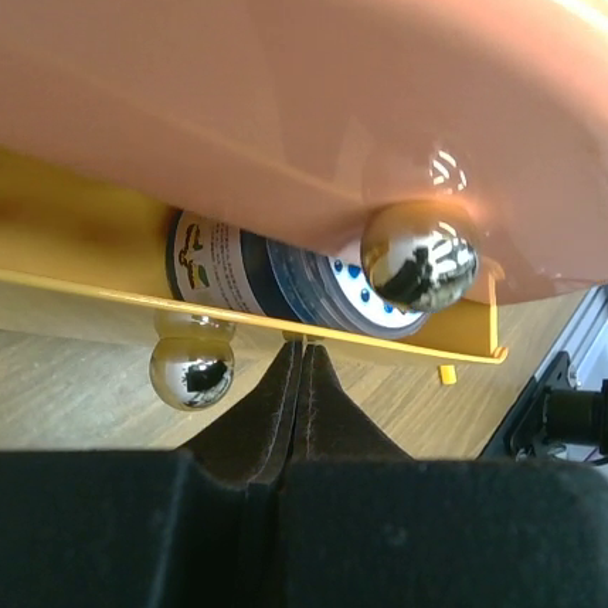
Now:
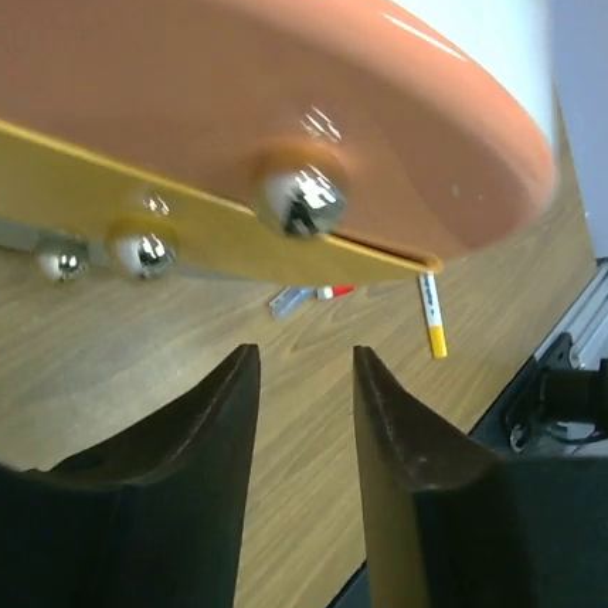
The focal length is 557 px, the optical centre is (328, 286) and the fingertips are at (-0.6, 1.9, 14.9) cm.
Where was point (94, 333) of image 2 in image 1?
[99, 378]
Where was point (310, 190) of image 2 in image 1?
[438, 252]
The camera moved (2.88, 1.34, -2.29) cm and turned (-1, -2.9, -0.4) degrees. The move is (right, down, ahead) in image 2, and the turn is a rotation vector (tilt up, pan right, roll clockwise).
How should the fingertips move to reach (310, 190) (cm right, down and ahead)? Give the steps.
In image 1: (438, 252)
Lens distortion: small
Without the rotation = (438, 252) rotated by (1, 2.9, 0.4) degrees = (468, 243)
Parallax in x = 468 - 310 = 158 px
Pixels from centre = 468 - 328 = 140 px
Depth = (focal length * move right - pixels from centre * move ahead) / parallax = (557 * 2.88 - 140 * (-2.29)) / 158 = (1604.16 - (-320.6)) / 158 = 1924.76 / 158 = 12.2 cm
Right of the camera = (x - centre x) * depth / focal length = (310 - 328) * 12.2 / 557 = -0.4 cm
Down from the camera = (y - centre y) * depth / focal length = (190 - 286) * 12.2 / 557 = -2.1 cm
From the fingertips = (right, down, depth) - fingertips = (-0.4, -2.1, 12.2) - (-0.6, 1.9, 14.9) = (0.2, -4.0, -2.7) cm
Between the fingers? no
